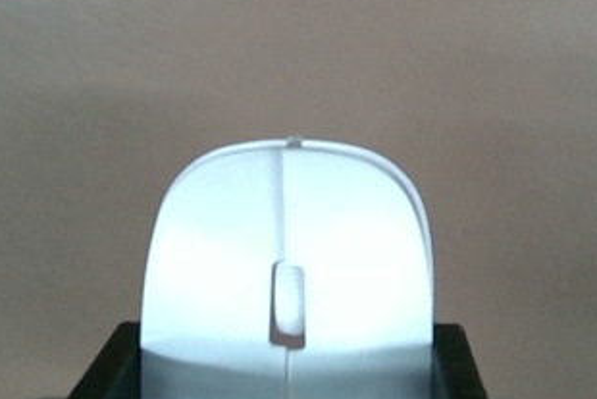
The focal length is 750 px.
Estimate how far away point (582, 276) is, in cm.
30.0
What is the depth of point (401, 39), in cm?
29.1
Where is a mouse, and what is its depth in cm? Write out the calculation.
Position in the image: (287, 266)
Endpoints: (141, 347), (430, 347)
Apparent size = 430 − 141 = 289 px
Real size ≈ 5.5 cm
Distance from the camera = focal length × real size ÷ apparent size = 750 × 5.5 ÷ 289 = 14.3 cm
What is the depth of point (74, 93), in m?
0.298
